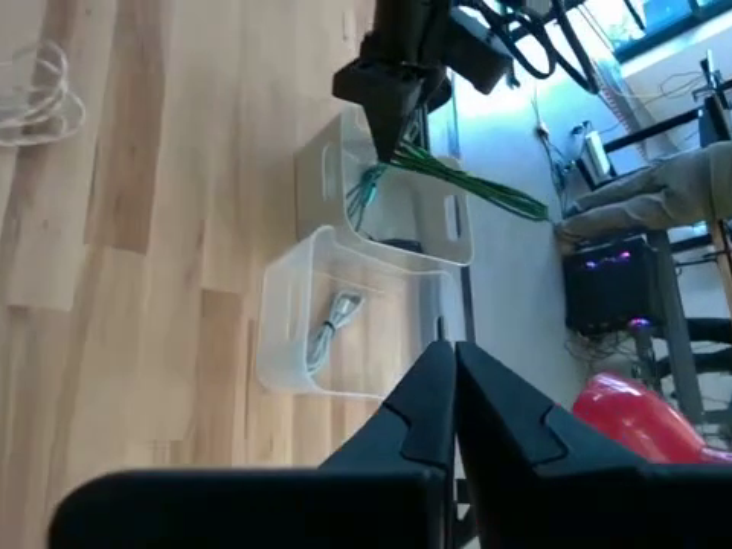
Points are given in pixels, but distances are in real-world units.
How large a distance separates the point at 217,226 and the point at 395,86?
205mm

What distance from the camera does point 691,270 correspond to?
9.179 feet

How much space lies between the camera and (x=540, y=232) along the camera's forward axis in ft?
9.224

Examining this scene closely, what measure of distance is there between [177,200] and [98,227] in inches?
2.64

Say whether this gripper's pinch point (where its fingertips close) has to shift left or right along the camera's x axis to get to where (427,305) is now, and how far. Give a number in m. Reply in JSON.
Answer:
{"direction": "right", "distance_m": 0.055}

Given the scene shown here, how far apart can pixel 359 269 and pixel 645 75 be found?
4.782 m

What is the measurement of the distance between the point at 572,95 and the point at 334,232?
4.018 m

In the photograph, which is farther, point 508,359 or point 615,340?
point 615,340

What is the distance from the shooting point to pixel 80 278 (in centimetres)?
36.2

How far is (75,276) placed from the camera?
361 millimetres

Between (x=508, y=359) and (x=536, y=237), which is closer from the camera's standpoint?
(x=508, y=359)

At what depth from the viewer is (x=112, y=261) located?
37.9 centimetres

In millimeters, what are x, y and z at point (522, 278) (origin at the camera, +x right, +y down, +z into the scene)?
(823, 20, 2530)

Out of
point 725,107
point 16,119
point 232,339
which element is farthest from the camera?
point 725,107

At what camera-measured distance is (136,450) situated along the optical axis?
0.361 meters

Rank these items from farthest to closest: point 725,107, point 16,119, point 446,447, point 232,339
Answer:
point 725,107, point 232,339, point 16,119, point 446,447

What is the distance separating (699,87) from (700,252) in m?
1.102

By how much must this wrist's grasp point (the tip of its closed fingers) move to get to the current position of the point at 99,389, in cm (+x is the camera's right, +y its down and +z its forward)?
(-20.3, 6.1, 24.7)

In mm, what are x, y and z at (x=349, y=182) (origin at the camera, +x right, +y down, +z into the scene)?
(-17, -104, 562)

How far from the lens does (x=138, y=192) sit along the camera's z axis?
404 mm

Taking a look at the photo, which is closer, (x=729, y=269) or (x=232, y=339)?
(x=232, y=339)

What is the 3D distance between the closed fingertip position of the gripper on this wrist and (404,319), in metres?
0.475

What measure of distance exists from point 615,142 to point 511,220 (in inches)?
64.15

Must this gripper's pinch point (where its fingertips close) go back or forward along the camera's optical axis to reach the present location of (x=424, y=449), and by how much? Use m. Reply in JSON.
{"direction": "back", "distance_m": 0.047}

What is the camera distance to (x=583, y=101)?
394.8 centimetres

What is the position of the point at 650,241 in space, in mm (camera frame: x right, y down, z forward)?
(1602, -185, 2633)

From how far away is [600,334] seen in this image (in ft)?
8.867
